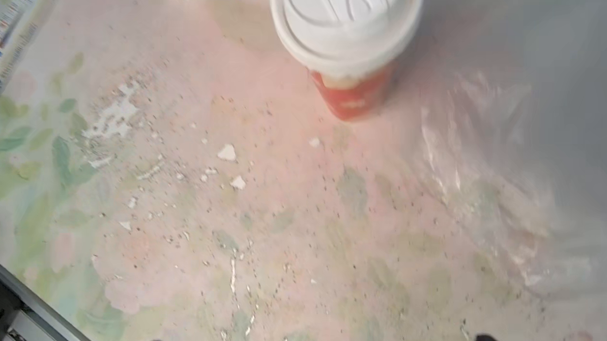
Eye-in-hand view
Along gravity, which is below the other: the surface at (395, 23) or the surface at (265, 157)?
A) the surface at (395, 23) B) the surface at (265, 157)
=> B) the surface at (265, 157)
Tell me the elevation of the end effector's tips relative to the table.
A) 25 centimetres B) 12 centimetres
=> A) 25 centimetres
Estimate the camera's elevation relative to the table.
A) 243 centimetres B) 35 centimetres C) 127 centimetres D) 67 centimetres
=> B) 35 centimetres
